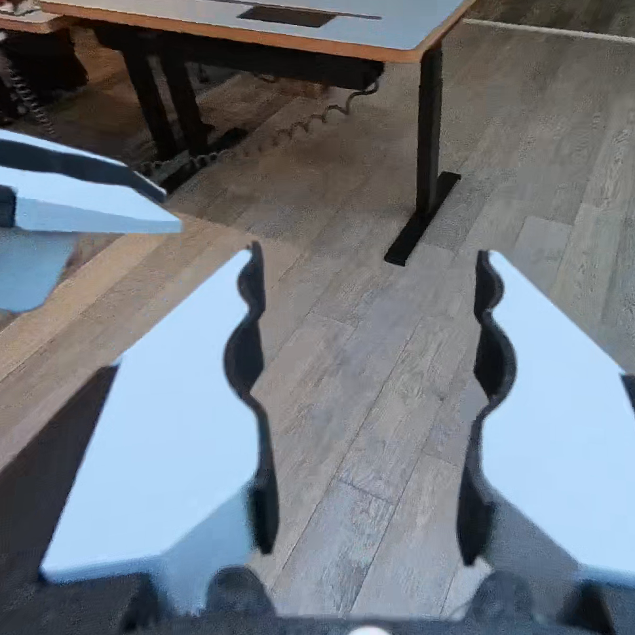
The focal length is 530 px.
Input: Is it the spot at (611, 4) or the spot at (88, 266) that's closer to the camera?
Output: the spot at (88, 266)
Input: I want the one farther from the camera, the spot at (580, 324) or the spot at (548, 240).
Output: the spot at (548, 240)
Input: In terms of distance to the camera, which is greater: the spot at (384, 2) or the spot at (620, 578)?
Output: the spot at (384, 2)
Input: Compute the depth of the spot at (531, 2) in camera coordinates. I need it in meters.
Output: ~3.53 m
